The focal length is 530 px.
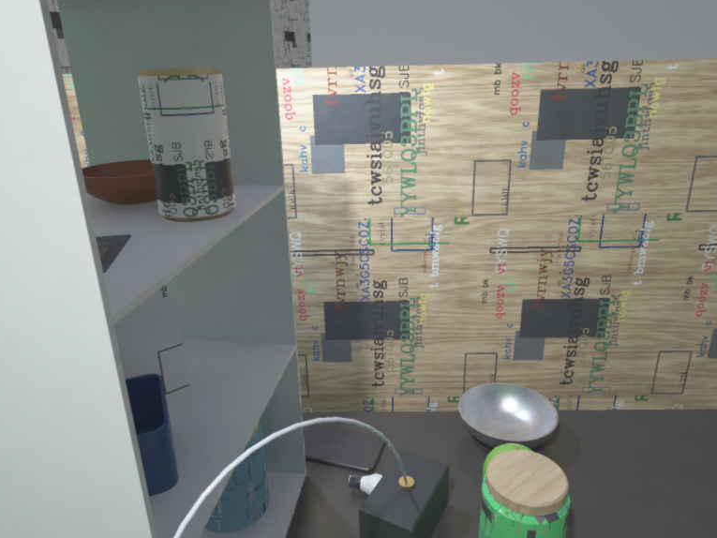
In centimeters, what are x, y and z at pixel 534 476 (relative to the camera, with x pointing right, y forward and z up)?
(17.2, 52.3, -20.3)

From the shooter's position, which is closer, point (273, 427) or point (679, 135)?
point (273, 427)

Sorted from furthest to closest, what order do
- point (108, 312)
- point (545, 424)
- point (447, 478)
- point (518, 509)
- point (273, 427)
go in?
point (545, 424) > point (273, 427) > point (447, 478) > point (518, 509) > point (108, 312)

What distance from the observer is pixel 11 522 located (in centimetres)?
34.1

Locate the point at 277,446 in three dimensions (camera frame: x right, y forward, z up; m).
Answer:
(-0.108, 0.717, -0.237)

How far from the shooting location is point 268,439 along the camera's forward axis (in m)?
0.34

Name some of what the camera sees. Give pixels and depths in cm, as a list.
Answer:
- can (188, 142): 42.8 cm
- jar (523, 500): 49.4 cm
- bowl (507, 414): 83.2 cm
- phone (342, 447): 77.1 cm

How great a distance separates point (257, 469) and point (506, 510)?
28.7 centimetres

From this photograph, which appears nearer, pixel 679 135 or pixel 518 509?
pixel 518 509

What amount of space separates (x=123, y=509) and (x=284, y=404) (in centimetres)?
37.3

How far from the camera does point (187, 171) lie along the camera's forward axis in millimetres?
436

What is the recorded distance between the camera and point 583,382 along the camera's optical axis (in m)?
1.07

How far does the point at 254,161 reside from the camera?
0.58 metres

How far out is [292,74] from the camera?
2.887ft

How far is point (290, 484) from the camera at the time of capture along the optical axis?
71.1 cm

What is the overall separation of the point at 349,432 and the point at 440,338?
12.52 inches

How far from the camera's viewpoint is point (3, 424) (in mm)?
312

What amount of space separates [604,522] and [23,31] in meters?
0.73
